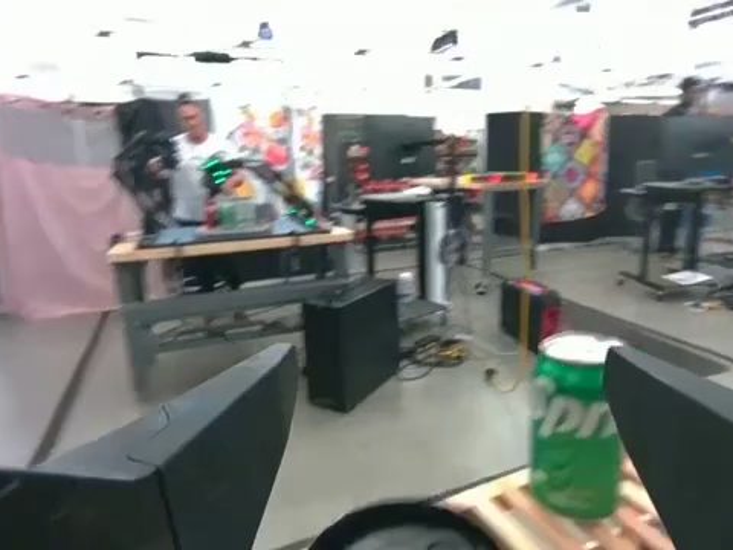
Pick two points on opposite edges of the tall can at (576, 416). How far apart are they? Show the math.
Actual span ≈ 12.7 cm
Endpoints: (574, 517), (578, 332)
Span in the image = √((578 - 574)² + (517 - 332)²) = 185 px
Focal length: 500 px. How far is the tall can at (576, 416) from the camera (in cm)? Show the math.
Distance = focal length × actual span / span in the image = 500 × 12.7 / 185 = 34.3 cm
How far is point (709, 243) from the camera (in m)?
4.805
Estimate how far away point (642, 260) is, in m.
4.553
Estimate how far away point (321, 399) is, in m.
2.533
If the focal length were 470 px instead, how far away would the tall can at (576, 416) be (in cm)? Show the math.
Distance = focal length × actual span / span in the image = 470 × 12.7 / 185 = 32.3 cm
